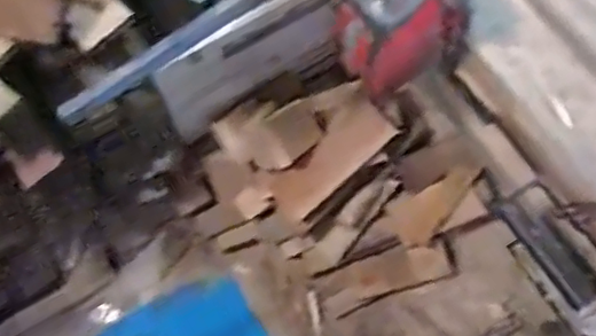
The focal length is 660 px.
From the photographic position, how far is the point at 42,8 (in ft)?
3.230

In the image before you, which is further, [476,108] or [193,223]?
[193,223]

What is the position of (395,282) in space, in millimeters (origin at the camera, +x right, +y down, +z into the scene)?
(200, 234, 1356)

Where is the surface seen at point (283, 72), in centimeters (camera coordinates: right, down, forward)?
(-2.8, -18.8, 131.6)

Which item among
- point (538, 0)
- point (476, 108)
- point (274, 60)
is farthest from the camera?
point (274, 60)

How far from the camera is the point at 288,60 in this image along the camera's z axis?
1299mm

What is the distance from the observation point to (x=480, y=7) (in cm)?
75.1

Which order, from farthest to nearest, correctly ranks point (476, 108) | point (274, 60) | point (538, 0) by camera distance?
point (274, 60), point (476, 108), point (538, 0)

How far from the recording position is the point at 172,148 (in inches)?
51.74

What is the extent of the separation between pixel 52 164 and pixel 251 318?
525 mm

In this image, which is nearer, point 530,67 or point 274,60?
point 530,67

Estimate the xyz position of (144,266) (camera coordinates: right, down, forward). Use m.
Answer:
(-0.310, 0.200, 1.379)

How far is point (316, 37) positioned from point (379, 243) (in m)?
0.433

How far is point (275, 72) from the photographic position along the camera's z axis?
4.291 ft

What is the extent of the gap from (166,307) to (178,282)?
0.057 m

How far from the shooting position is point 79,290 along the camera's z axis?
4.488ft

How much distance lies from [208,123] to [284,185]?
194mm

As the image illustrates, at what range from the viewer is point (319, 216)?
1321 millimetres

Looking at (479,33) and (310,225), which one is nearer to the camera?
(479,33)

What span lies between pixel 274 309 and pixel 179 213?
27.4 cm

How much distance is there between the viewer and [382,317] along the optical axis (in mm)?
1363

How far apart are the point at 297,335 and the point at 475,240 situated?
0.415m

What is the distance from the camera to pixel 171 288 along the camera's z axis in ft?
4.546
